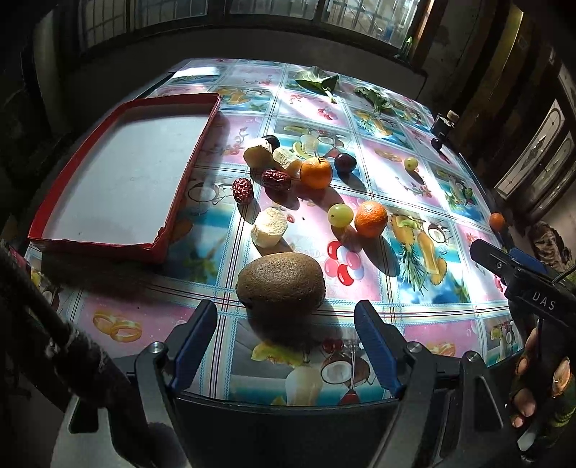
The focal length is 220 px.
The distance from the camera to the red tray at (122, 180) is 203 mm.
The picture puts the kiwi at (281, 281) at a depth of 137 mm.
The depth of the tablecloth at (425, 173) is 312 mm.
